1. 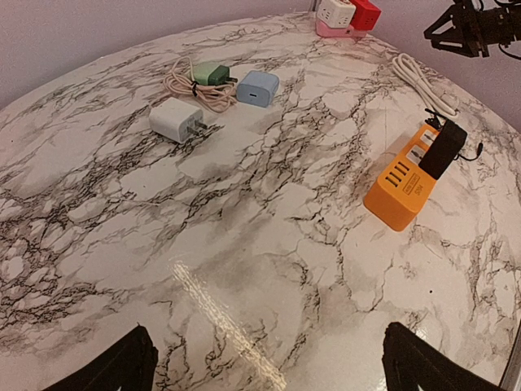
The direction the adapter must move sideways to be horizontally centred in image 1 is right.
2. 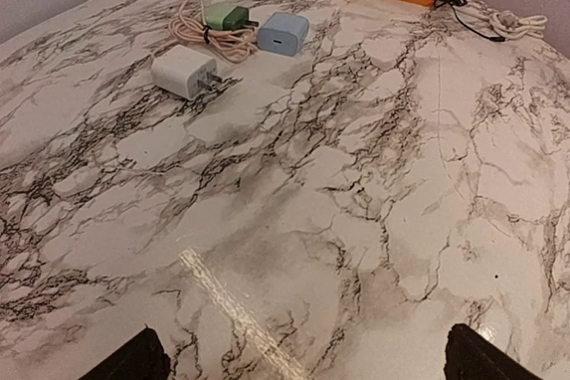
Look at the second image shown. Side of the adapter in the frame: left.
